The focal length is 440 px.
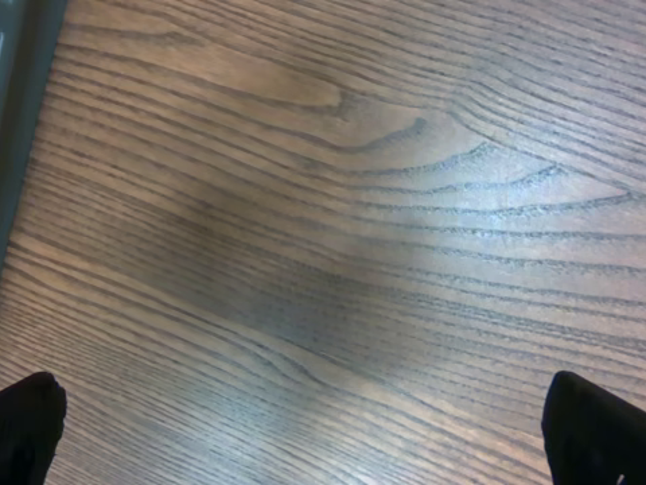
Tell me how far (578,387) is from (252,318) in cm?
15.7

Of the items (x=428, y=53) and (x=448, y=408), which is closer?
(x=428, y=53)

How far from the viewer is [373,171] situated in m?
0.205

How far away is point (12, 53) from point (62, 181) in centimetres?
6.5

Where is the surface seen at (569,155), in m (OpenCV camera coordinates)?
(0.108, -0.038, 0.198)

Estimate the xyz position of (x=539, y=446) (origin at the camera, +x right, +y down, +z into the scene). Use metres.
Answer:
(0.104, 0.098, 0.216)

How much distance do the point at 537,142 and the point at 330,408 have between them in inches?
6.25

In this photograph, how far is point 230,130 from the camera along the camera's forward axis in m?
0.207

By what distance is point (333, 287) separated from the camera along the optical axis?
21.3 cm

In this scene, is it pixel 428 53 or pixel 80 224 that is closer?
pixel 428 53

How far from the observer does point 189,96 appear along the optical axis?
0.676 ft

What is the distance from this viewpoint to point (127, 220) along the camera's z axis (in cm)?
21.6

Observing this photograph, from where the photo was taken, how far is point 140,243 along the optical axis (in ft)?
0.713

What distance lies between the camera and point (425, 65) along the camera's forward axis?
7.75 inches

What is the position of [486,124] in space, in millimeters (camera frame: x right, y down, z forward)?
(72, -52, 198)

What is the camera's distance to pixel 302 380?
221 millimetres

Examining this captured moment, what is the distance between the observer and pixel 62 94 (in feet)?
0.690

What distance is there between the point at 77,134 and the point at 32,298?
9.2 centimetres

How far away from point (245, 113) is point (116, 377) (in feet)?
0.510

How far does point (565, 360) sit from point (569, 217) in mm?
66
